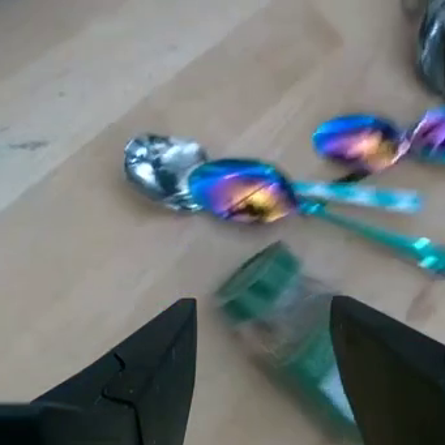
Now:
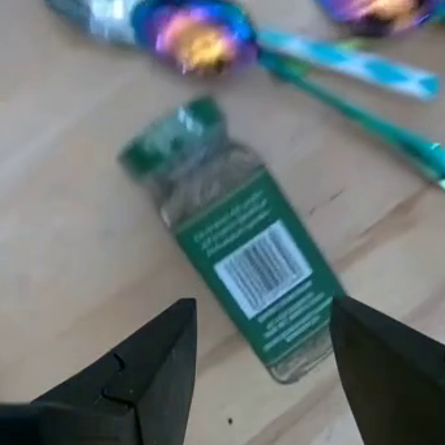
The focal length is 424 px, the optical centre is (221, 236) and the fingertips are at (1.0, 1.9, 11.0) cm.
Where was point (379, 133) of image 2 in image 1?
[391, 245]
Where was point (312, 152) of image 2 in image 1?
[344, 269]
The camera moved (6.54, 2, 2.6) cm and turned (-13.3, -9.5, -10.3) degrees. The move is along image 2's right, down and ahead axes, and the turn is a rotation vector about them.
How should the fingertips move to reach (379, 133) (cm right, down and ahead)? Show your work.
Match in image 1: (391, 245)
Lens distortion: small
With the camera's turn undone = (391, 245) rotated by (13.3, 9.5, 10.3) degrees = (487, 183)
Shift in x = 487 - 379 = 108 px
Pixels from centre = 487 - 221 = 266 px
Depth = (focal length * move right - pixels from centre * move ahead) / shift = (424 * 6.54 - 266 * 2.6) / 108 = (2772.96 - 691.6) / 108 = 2081.36 / 108 = 19.3 cm
Right of the camera = (x - centre x) * depth / focal length = (379 - 221) * 19.3 / 424 = 7.2 cm
Down from the camera = (y - centre y) * depth / focal length = (133 - 236) * 19.3 / 424 = -4.7 cm
Offset = (right, down, depth) - fingertips = (7.2, -4.7, 19.3) - (1.0, 1.9, 11.0) = (6.2, -6.6, 8.3) cm
Would the fingertips close on that exact spot? no
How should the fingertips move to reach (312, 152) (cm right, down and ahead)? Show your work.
Match in image 1: (344, 269)
Lens distortion: small
With the camera's turn undone = (344, 269) rotated by (13.3, 9.5, 10.3) degrees = (426, 199)
Shift in x = 426 - 312 = 114 px
Pixels from centre = 426 - 221 = 205 px
Depth = (focal length * move right - pixels from centre * move ahead) / shift = (424 * 6.54 - 205 * 2.6) / 114 = (2772.96 - 533) / 114 = 2239.96 / 114 = 19.6 cm
Right of the camera = (x - centre x) * depth / focal length = (312 - 221) * 19.6 / 424 = 4.2 cm
Down from the camera = (y - centre y) * depth / focal length = (152 - 236) * 19.6 / 424 = -3.9 cm
Offset = (right, down, depth) - fingertips = (4.2, -3.9, 19.6) - (1.0, 1.9, 11.0) = (3.2, -5.8, 8.6) cm
Would the fingertips close on that exact spot? no
